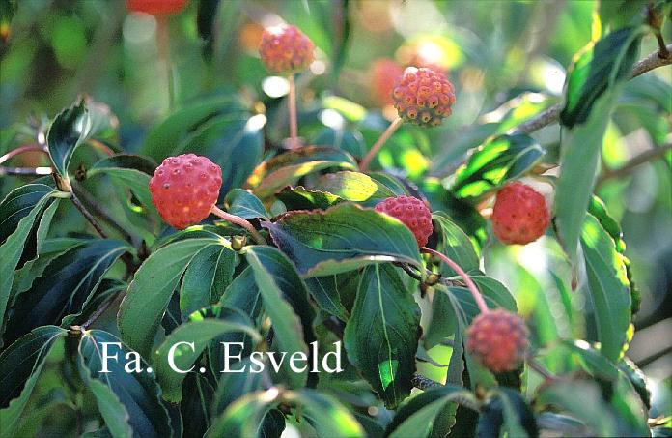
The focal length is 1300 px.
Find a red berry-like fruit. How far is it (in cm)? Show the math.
Position in the image: (185, 189)
Edges: (163, 219), (207, 159)
Size in pixels = sqrt((207 - 163)^2 + (219 - 159)^2) = 74 px
Real size ≈ 2.1 cm
Distance from the camera = focal length * real size / size in pixels = 1300 * 2.1 / 74 = 36.9 cm
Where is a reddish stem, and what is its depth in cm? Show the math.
Position in the image: (293, 115)
Edges: (292, 74), (294, 148)
Size in pixels = sqrt((294 - 292)^2 + (148 - 74)^2) = 74 px
Real size ≈ 2.5 cm
Distance from the camera = focal length * real size / size in pixels = 1300 * 2.5 / 74 = 43.9 cm
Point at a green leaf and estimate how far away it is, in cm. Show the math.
Position in the image: (578, 173)
Edges: (567, 254), (605, 94)
Size in pixels = sqrt((605 - 567)^2 + (254 - 94)^2) = 164 px
Real size ≈ 4.3 cm
Distance from the camera = focal length * real size / size in pixels = 1300 * 4.3 / 164 = 34.1 cm
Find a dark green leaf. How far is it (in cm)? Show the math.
Position in the image: (342, 240)
Edges: (270, 234), (415, 242)
Size in pixels = sqrt((415 - 270)^2 + (242 - 234)^2) = 145 px
Real size ≈ 3.9 cm
Distance from the camera = focal length * real size / size in pixels = 1300 * 3.9 / 145 = 35.0 cm
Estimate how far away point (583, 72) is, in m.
0.365
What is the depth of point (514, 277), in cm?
50.2
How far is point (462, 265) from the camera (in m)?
0.393
